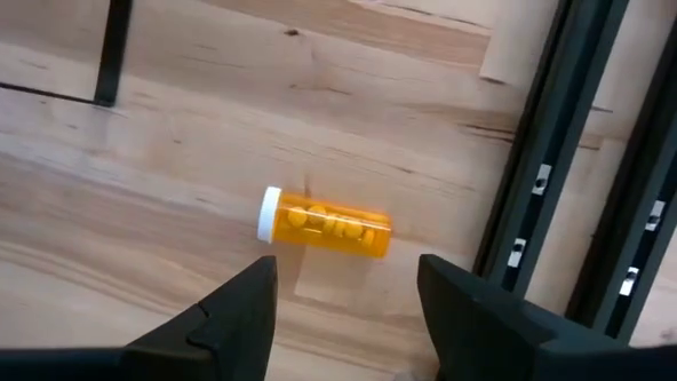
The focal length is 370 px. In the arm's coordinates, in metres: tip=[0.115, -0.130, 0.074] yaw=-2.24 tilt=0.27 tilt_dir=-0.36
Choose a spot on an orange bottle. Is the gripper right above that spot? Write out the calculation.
Orange bottle: pixel (328, 224)
Spot straight below the gripper: (353, 226)
Error right in the picture ≈ -0.013 m
Error up in the picture ≈ 0.001 m
Picture right, in the arm's axes = (cos(yaw), sin(yaw)) = (cos(-2.24), sin(-2.24)) = (-0.620, -0.784)
Picture up, in the arm's axes = (-sin(yaw), cos(yaw)) = (0.784, -0.620)
Move = error right * picture right + error up * picture up = -0.013 * (-0.620, -0.784) + 0.001 * (0.784, -0.620) = (0.009, 0.010) m
Target = tip + move = (0.115, -0.130) + (0.009, 0.010) = (0.124, -0.120) m
Length of the move = sqrt(0.009^2 + 0.010^2) = 0.013 m
Lined up (within 0.02 m)? 0.013 < 0.02, so yes
